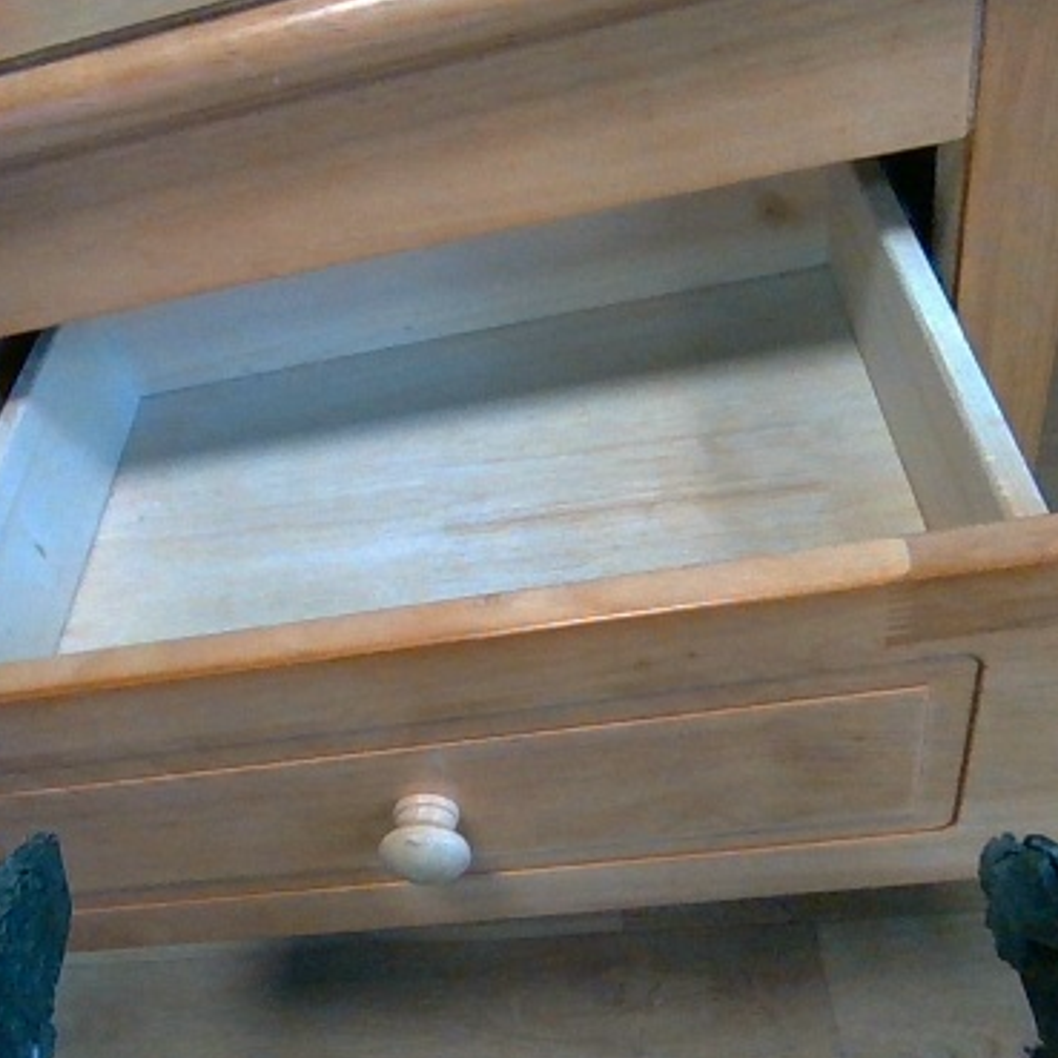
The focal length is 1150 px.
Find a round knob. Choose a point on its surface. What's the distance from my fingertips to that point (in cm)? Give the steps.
Where the fingertips would meet: at (510, 864), depth ≈ 10.0 cm
Round knob: at (428, 852), depth ≈ 30.3 cm
Ahead = object depth − fingertip depth = 30.3 − 10.0 = 20.3 cm
Right of the fingertips ≈ -0.6 cm
Down from the fingertips ≈ 4.3 cm
Distance = √(ahead² + right² + down²) = √(20.3² + (-0.6)² + 4.3²) = 20.8 cm
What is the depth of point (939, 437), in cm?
35.0
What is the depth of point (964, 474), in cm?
32.7
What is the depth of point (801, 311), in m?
0.477
